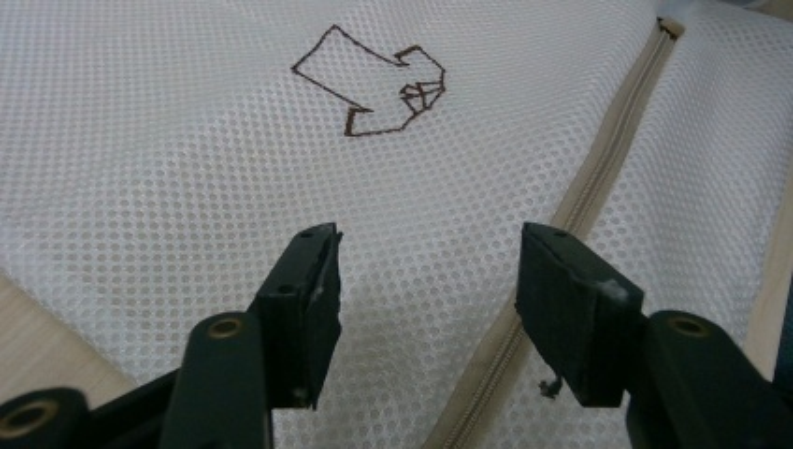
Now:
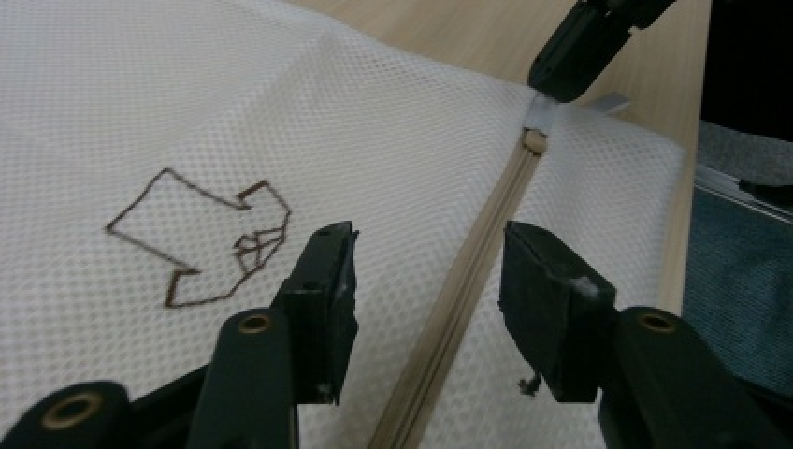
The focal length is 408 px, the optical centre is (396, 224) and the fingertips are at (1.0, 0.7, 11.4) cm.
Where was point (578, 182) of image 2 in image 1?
[714, 67]
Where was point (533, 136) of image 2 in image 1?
[668, 24]
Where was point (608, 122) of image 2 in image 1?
[747, 13]
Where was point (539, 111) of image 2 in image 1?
[673, 2]
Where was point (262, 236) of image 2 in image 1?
[424, 86]
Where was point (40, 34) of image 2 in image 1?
out of view
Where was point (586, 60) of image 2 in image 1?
out of view
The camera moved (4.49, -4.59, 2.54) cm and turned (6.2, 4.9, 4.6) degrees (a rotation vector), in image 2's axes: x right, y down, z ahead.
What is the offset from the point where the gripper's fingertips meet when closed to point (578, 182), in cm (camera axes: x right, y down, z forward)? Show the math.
Same point in image 1: (714, 67)
Lens distortion: small
Corrected for the turn = (714, 67) rotated by (-6.2, -4.9, -4.6) degrees = (641, 102)
Shift in y = 102 − 182 = -80 px
Pixels from centre = 102 − 224 = -122 px
Depth = (focal length × move down − pixels from centre × move ahead) / shift = (408 × (-4.59) − (-122) × 2.54) / (-80) = (-1872.72 − (-309.88)) / (-80) = -1562.84 / (-80) = 19.5 cm
Right of the camera = (x − centre x) × depth / focal length = (578 − 396) × 19.5 / 408 = 8.7 cm
Down from the camera = (y − centre y) × depth / focal length = (182 − 224) × 19.5 / 408 = -2.0 cm
Offset = (right, down, depth) − fingertips = (8.7, -2.0, 19.5) − (1.0, 0.7, 11.4) = (7.7, -2.7, 8.1) cm
Between the fingers? no
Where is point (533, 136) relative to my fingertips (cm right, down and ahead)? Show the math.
Same point in image 1: (668, 24)
Lens distortion: small
Corrected for the turn = (668, 24) rotated by (-6.2, -4.9, -4.6) degrees = (596, 67)
Shift in y = 67 − 136 = -69 px
Pixels from centre = 67 − 224 = -157 px
Depth = (focal length × move down − pixels from centre × move ahead) / shift = (408 × (-4.59) − (-157) × 2.54) / (-69) = (-1872.72 − (-398.78)) / (-69) = -1473.94 / (-69) = 21.4 cm
Right of the camera = (x − centre x) × depth / focal length = (533 − 396) × 21.4 / 408 = 7.2 cm
Down from the camera = (y − centre y) × depth / focal length = (136 − 224) × 21.4 / 408 = -4.6 cm
Offset = (right, down, depth) − fingertips = (7.2, -4.6, 21.4) − (1.0, 0.7, 11.4) = (6.2, -5.3, 10.0) cm
Between the fingers? no
